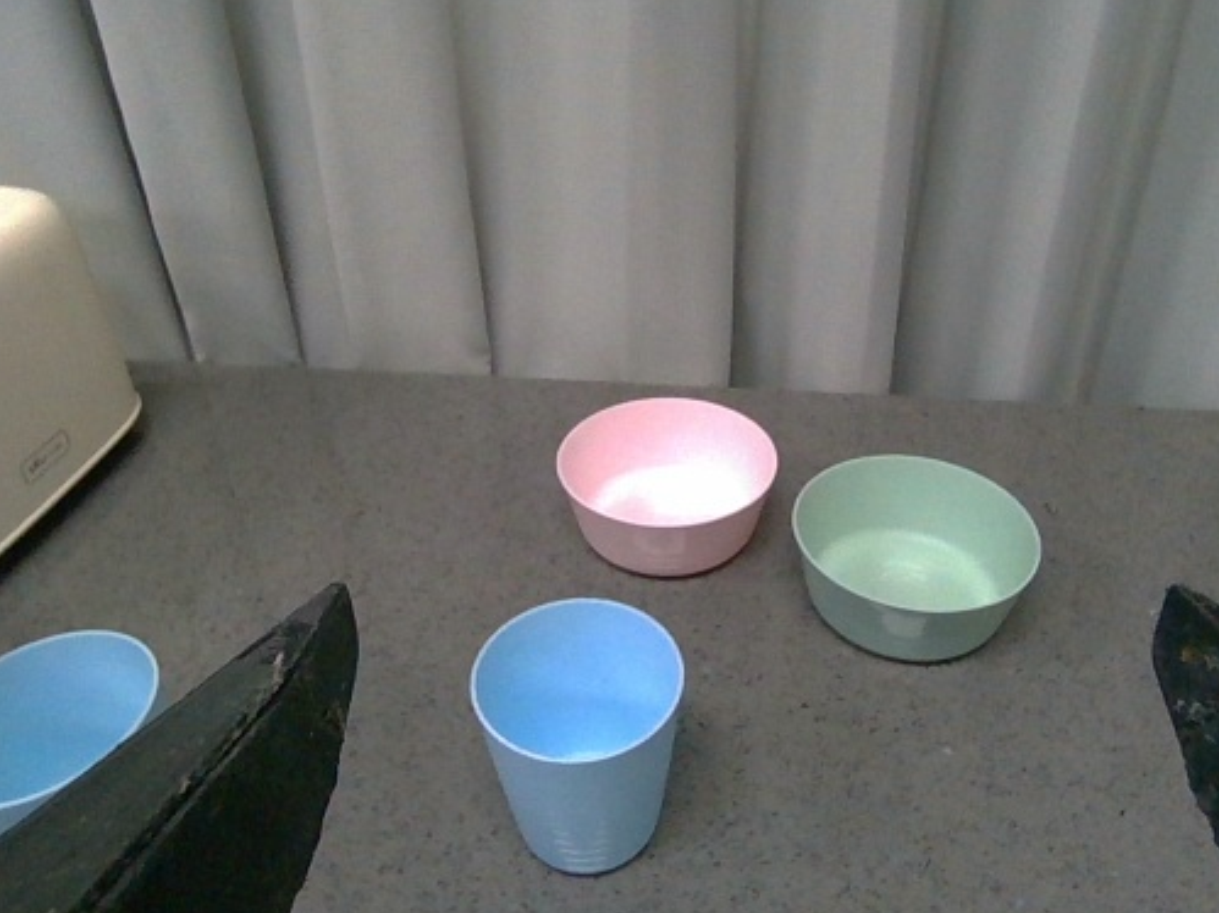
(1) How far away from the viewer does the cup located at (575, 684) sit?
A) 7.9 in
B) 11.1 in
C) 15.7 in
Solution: C
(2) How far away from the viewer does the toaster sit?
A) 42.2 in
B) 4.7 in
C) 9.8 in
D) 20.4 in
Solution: D
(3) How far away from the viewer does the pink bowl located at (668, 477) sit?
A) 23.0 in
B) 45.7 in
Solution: A
